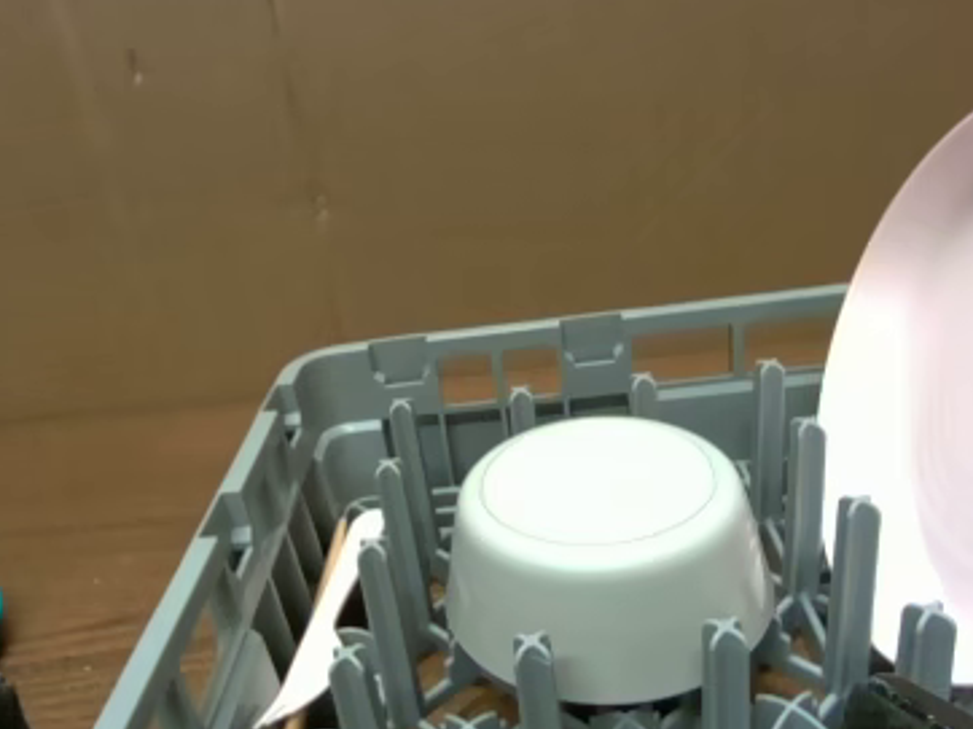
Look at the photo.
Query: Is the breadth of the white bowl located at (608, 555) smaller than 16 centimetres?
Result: Yes.
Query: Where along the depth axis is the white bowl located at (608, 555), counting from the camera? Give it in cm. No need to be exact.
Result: Approximately 27 centimetres.
